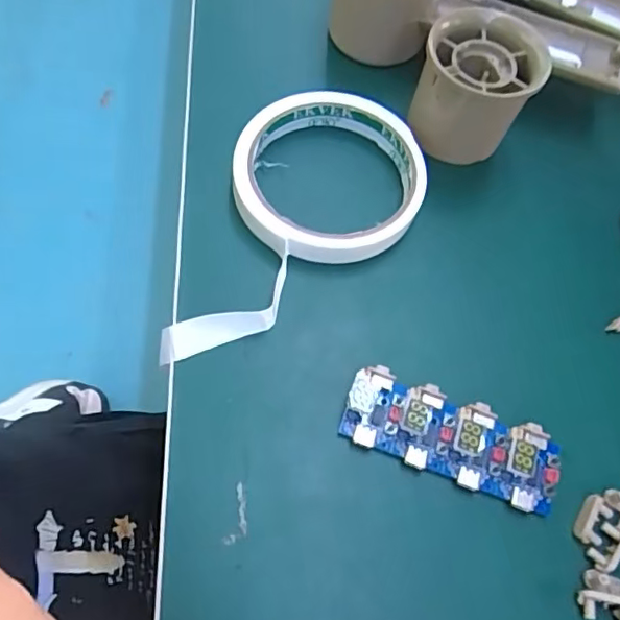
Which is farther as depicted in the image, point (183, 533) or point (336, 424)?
point (336, 424)

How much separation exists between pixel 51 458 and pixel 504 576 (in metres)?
0.301

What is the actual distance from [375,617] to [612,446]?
123mm

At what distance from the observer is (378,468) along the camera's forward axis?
252 mm

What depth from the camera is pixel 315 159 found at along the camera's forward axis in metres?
0.330

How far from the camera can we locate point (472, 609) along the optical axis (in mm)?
235

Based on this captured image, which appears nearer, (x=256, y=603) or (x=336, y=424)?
(x=256, y=603)

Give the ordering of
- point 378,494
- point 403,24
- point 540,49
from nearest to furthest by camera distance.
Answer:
1. point 378,494
2. point 540,49
3. point 403,24

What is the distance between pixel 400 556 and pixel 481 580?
0.103 feet

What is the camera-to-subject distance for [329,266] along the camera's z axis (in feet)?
0.940

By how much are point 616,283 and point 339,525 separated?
174 mm

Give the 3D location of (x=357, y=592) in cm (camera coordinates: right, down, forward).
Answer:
(1.7, 10.4, 23.2)

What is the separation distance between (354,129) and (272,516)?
0.641 ft

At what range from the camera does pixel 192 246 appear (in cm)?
30.1

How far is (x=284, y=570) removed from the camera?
0.756 ft

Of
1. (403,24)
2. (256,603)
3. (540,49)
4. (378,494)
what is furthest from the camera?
(403,24)

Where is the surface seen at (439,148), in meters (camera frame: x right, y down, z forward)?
(0.070, -0.087, 0.329)

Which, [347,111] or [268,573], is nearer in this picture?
[268,573]

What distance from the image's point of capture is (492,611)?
0.236 metres

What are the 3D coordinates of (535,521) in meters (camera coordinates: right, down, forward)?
(0.088, 0.083, 0.250)

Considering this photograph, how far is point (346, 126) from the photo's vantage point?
319mm

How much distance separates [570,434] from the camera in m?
0.268

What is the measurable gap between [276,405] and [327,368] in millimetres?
27
